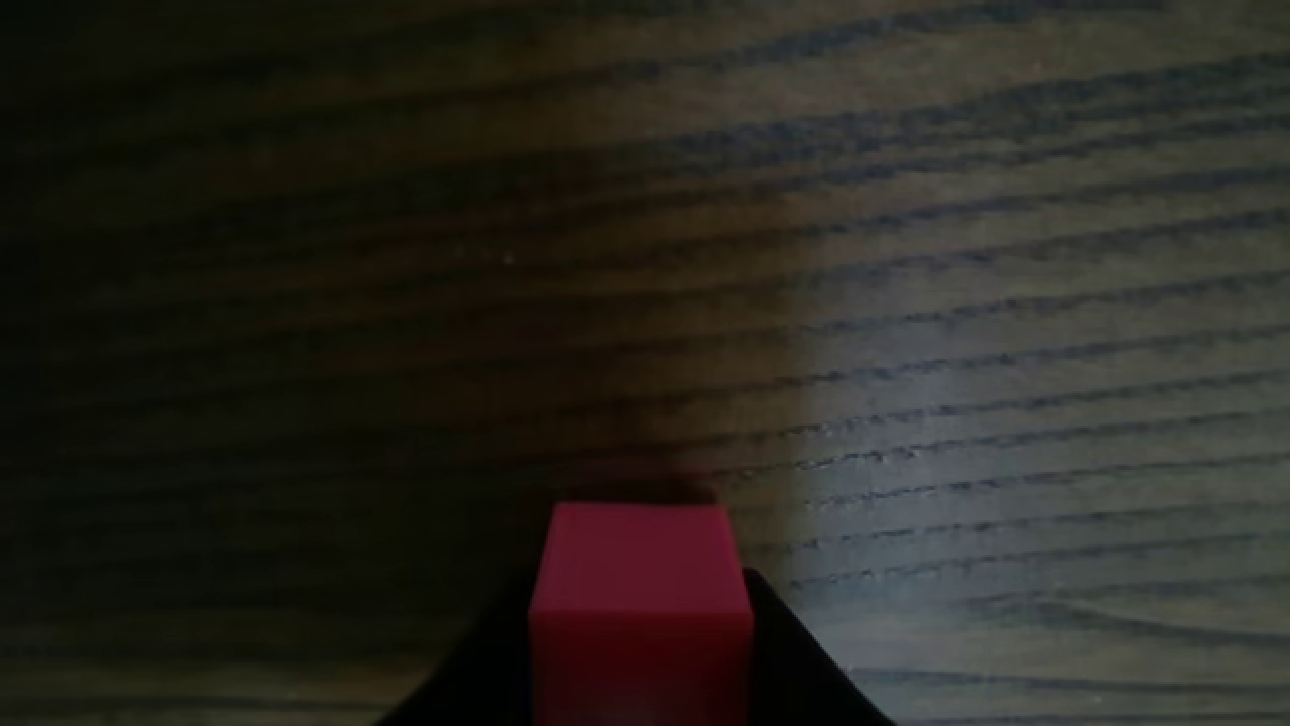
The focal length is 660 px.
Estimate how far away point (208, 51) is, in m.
0.08
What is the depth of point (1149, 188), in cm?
9.5
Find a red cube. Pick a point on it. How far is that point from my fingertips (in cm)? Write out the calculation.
Where the fingertips would meet: pixel (632, 606), depth ≈ 9.6 cm
Red cube: pixel (637, 612), depth ≈ 7.7 cm
Forward = object depth - fingertip depth = 7.7 - 9.6 = -1.9 cm
Right of the fingertips ≈ 0.1 cm
Down from the fingertips ≈ -0.7 cm
Distance = sqrt(forward^2 + right^2 + down^2) = sqrt((-1.9)^2 + 0.1^2 + (-0.7)^2) = 2.0 cm
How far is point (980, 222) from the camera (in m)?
0.10
